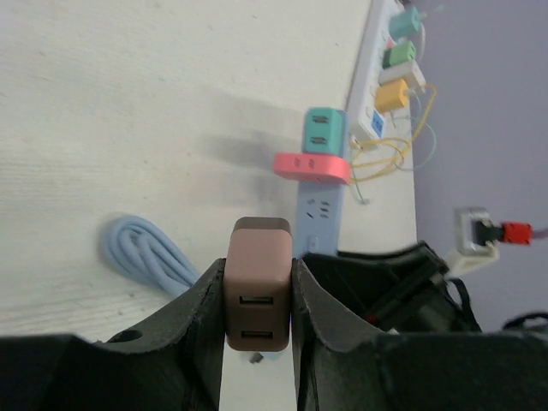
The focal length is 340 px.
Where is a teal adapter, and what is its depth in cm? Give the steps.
Location: (324, 123)
Opposite edges: (321, 153), (326, 108)
Span in the image = √((326 - 321)² + (153 - 108)²) = 45 px
Real span ≈ 3.9 cm
Depth = focal length × real span / span in the image = 340 × 3.9 / 45 = 29.5 cm
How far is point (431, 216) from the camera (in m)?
0.752
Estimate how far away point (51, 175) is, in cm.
23.1
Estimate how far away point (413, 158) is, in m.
0.777
